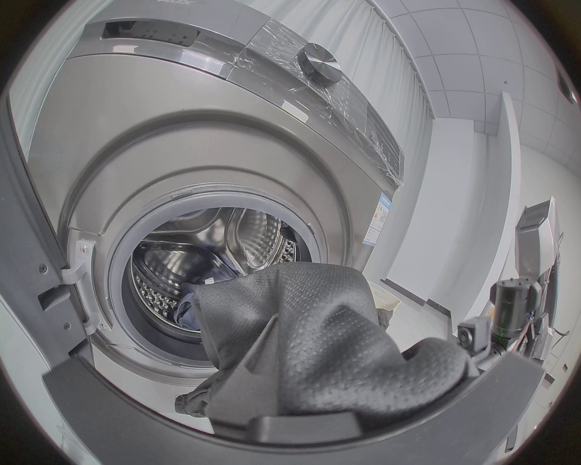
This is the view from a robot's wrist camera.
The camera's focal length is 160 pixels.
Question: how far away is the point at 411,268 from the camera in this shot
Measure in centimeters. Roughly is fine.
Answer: roughly 182 cm

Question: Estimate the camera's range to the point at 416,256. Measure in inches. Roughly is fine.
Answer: roughly 70 in

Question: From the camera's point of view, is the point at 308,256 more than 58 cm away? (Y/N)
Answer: N

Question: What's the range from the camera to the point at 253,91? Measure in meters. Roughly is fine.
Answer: roughly 0.12 m

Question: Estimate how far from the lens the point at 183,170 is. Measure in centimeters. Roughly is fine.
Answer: roughly 12 cm

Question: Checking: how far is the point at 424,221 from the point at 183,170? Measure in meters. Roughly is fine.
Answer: roughly 2.55 m

